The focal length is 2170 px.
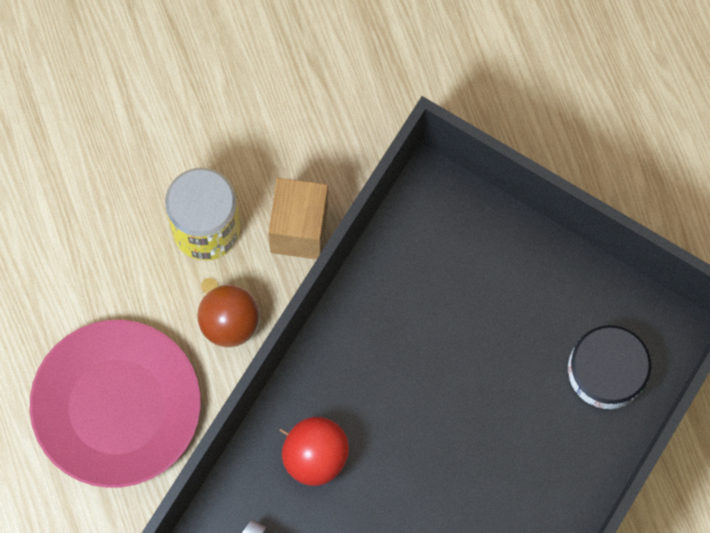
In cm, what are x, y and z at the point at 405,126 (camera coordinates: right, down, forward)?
(5.3, -14.5, 225.6)

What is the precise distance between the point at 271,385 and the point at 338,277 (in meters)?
0.137

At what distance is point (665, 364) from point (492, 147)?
30.3 centimetres

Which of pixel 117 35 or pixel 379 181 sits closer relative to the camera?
pixel 379 181

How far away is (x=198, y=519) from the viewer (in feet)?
7.446

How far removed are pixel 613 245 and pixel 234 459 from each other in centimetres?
46.2

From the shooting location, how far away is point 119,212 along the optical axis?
2354mm

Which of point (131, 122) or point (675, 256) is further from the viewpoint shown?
point (131, 122)

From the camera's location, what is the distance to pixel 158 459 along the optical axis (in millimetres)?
2270

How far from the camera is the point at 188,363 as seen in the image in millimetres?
2288

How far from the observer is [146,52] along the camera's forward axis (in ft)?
7.871

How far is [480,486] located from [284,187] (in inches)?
14.78

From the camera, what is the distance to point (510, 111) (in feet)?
7.833

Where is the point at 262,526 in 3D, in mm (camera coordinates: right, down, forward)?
(-95, 267, 2231)

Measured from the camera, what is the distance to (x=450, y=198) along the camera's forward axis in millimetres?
2359

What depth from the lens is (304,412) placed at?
2.299m
